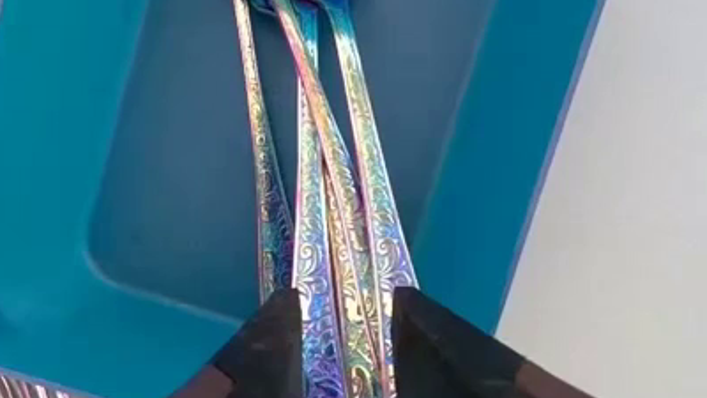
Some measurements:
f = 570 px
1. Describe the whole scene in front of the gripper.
Several shiny, rainbow-coloured utensil handles with engraved swirl patterns lie bunched together in a blue-teal container. Two dark gripper fingers reach in from the bottom of the view, on either side of some of the handles. A plain, pale surface is visible to the right of the container.
2. Can you measure point column 448, row 7 to the point at column 313, row 177?
Approximately 8.3 centimeters
3. Which one is closer up, point column 168, row 18 or the point at column 313, row 177?
The point at column 313, row 177
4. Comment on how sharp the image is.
The image is somewhat soft and blurry, though the patterns on the handles can still be made out.
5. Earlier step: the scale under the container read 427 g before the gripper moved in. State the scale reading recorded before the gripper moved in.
The scale read 427 g.
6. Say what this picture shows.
It shows a gripper's dark fingers around patterned, iridescent utensil handles in a blue-teal container.
